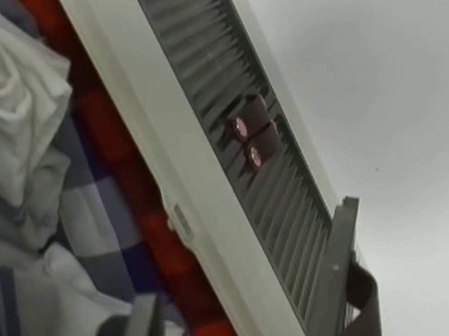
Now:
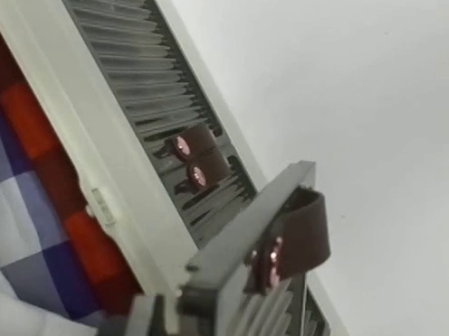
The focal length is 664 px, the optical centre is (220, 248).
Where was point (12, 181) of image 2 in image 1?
[93, 185]
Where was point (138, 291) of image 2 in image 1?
[206, 288]
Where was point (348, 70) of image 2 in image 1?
[398, 28]
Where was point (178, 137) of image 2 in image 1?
[236, 117]
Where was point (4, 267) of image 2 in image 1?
[83, 259]
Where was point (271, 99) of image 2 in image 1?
[316, 51]
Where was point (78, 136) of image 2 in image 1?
[158, 152]
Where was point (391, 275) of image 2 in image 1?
[418, 229]
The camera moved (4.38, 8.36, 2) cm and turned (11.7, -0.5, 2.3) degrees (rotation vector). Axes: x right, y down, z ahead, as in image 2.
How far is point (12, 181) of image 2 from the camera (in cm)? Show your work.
In image 1: (93, 185)
Lens distortion: small
With the camera's turn undone = (93, 185) rotated by (-11.7, 0.5, -2.3) degrees = (99, 326)
Parallax in y = 326 - 181 = 145 px
Pixels from centre = 326 - 248 = 78 px
Depth = (focal length · move down - pixels from centre · move ahead) / parallax = (664 · 8.36 - 78 · 2) / 145 = (5551.04 - 156) / 145 = 5395.04 / 145 = 37.2 cm
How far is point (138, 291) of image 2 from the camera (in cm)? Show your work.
In image 1: (206, 288)
Lens distortion: small
With the camera's turn undone = (206, 288) rotated by (-11.7, 0.5, -2.3) degrees = (216, 428)
Parallax in y = 428 - 291 = 137 px
Pixels from centre = 428 - 248 = 180 px
Depth = (focal length · move down - pixels from centre · move ahead) / parallax = (664 · 8.36 - 180 · 2) / 137 = (5551.04 - 360) / 137 = 5191.04 / 137 = 37.9 cm
